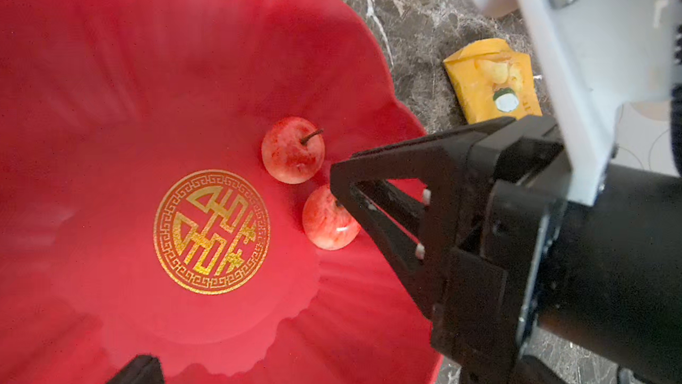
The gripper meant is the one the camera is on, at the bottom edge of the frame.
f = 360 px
Input: In the end effector's frame, what's the up/down move from the current aim to the red fruit bowl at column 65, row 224?
Output: up by 0.3 centimeters
Input: Relative to where the hand is now, is the red fruit bowl left or right?
a. left
b. right
Output: a. left
Input: After going 8.8 centimeters forward, am I still short of the red fruit bowl?
a. Yes
b. No
Output: b. No
